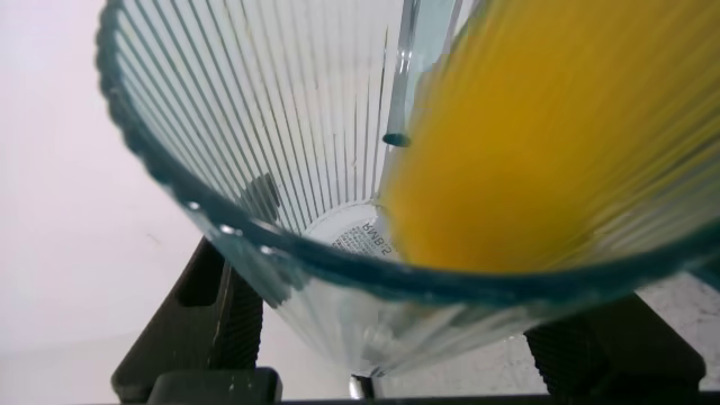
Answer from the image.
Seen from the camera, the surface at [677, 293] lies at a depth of 21 cm.
